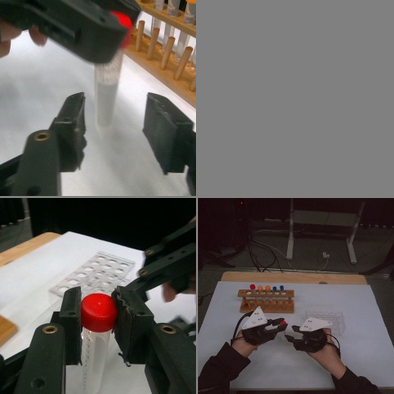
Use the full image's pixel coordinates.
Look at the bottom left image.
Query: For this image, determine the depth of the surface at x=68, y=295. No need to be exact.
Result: 9 cm.
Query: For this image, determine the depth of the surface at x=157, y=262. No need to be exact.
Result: 16 cm.
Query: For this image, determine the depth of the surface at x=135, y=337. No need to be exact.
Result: 7 cm.
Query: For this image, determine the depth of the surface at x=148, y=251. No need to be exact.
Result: 17 cm.
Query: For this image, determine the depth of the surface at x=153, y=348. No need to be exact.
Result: 7 cm.
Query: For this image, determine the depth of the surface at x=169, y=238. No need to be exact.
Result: 16 cm.
